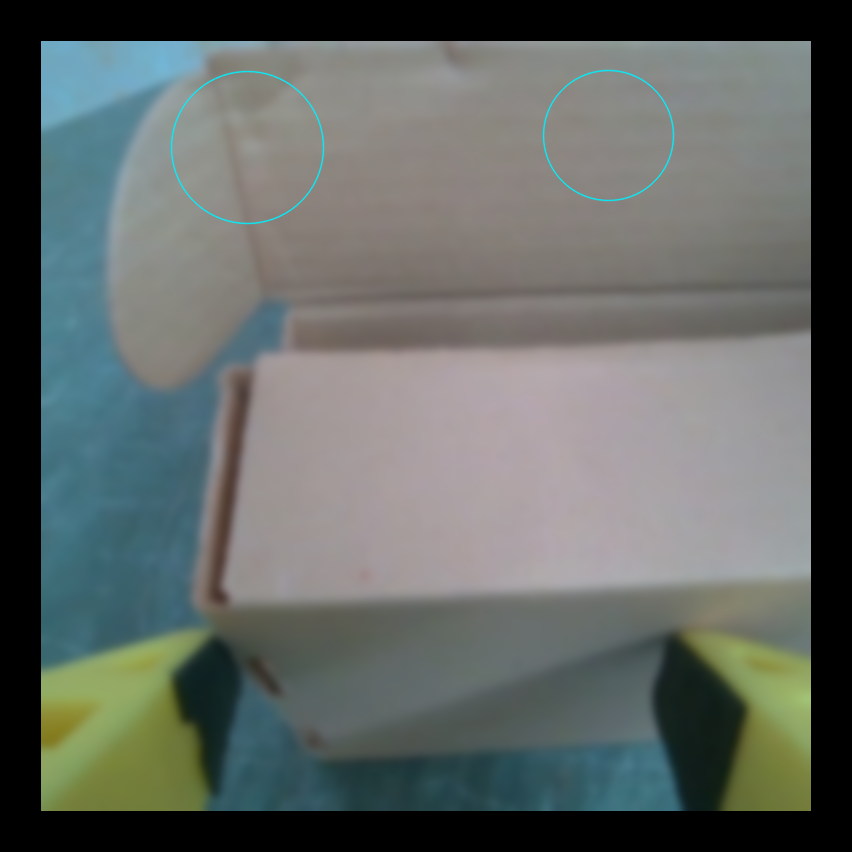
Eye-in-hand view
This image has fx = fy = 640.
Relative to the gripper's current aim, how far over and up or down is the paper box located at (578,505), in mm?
right by 17 millimeters; up by 26 millimeters
